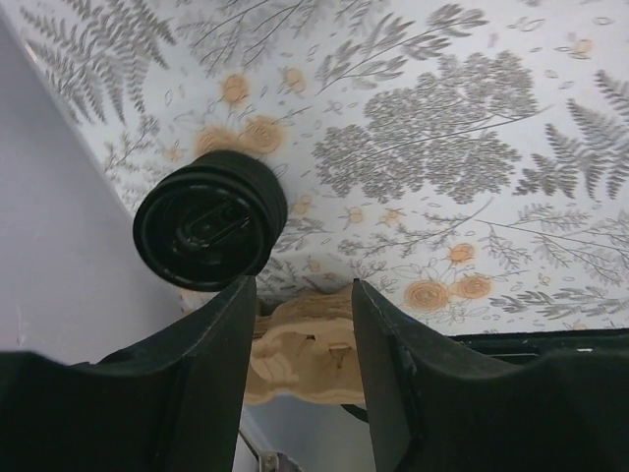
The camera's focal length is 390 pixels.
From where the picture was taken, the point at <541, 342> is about 0.36 m away.
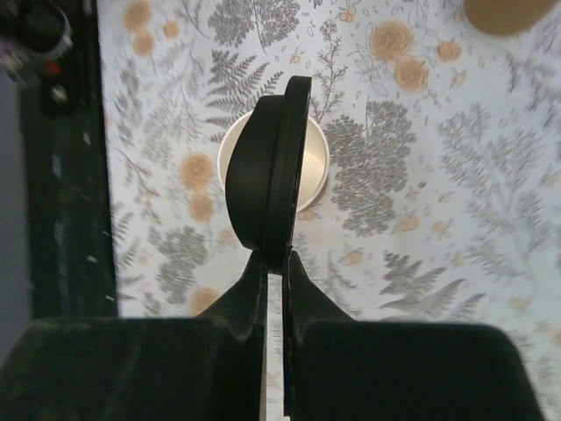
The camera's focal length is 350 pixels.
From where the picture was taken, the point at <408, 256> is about 0.32 m away.
